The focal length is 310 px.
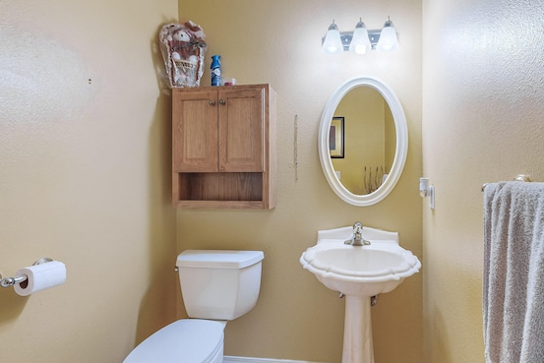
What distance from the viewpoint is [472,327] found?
1027mm

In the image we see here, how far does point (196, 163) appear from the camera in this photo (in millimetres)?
1823

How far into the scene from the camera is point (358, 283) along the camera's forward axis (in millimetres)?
1338

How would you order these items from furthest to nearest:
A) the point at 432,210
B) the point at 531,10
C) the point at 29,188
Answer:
the point at 432,210 > the point at 29,188 > the point at 531,10

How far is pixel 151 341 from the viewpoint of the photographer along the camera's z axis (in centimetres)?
145

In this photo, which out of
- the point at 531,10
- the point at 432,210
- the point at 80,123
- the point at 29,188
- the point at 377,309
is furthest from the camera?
the point at 377,309

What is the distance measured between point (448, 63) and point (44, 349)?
1901 millimetres

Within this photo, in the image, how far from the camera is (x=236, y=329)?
6.59 feet

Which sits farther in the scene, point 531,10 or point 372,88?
point 372,88

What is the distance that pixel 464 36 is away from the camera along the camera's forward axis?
107 centimetres

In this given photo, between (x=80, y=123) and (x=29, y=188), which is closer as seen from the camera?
(x=29, y=188)

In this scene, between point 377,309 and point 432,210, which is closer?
point 432,210

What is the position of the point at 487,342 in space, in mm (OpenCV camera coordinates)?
(465, 347, 668)

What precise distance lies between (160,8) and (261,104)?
2.80 feet

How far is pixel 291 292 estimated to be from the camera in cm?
194

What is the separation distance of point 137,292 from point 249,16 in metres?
1.74

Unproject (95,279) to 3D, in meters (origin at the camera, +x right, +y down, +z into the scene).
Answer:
(-0.77, 0.43, 1.40)

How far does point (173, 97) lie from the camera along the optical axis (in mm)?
1837

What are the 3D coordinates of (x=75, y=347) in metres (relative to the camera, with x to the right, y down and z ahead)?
(-0.79, 0.67, 1.29)

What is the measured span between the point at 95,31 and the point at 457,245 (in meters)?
1.75

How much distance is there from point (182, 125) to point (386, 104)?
47.1 inches

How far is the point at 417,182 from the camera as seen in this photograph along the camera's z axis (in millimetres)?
1812

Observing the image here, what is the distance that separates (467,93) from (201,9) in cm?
168
